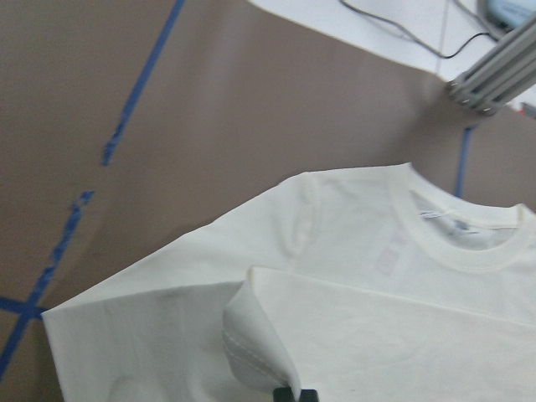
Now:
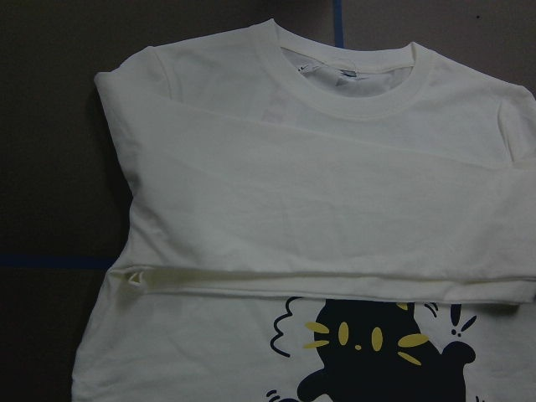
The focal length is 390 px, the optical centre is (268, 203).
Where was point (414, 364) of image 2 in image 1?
out of view
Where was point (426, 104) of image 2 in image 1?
[522, 266]
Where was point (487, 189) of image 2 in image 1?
out of view
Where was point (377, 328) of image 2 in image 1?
out of view
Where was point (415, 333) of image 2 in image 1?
out of view
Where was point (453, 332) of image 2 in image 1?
out of view
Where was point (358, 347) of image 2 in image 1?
out of view
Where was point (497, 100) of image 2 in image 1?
out of view
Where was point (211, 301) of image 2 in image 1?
out of view
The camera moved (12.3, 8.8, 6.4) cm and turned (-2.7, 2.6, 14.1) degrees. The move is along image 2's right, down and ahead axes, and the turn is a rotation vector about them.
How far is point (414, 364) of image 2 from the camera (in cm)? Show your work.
Same point in image 1: out of view, so can't triangulate
Depth by eye ≈ 33.5 cm
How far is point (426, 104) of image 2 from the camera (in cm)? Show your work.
Same point in image 1: (522, 266)
Lens distortion: small
With the camera's turn undone = (522, 266) rotated by (2.7, -2.6, -14.1) degrees = (502, 186)
Shift in y = 186 - 104 = 82 px
Pixels from centre = 186 - 203 = -17 px
Depth = (focal length · move down - pixels from centre · move ahead) / shift = (390 · 8.8 - (-17) · 6.4) / 82 = (3432 - (-108.8)) / 82 = 3540.8 / 82 = 43.2 cm
